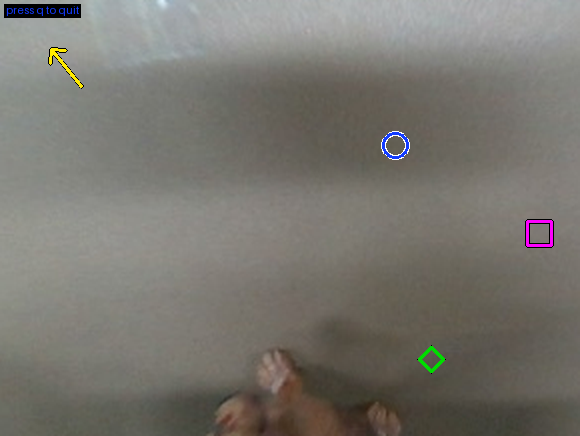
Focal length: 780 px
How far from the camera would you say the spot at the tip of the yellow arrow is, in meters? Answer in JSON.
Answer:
{"result_m": 0.184}
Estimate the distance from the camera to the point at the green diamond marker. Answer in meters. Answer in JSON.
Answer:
{"result_m": 0.195}
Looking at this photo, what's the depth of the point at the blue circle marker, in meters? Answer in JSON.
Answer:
{"result_m": 0.182}
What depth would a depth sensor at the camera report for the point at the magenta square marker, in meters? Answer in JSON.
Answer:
{"result_m": 0.184}
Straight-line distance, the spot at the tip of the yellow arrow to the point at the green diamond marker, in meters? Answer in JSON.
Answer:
{"result_m": 0.116}
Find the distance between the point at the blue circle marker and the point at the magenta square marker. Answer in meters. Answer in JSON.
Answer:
{"result_m": 0.042}
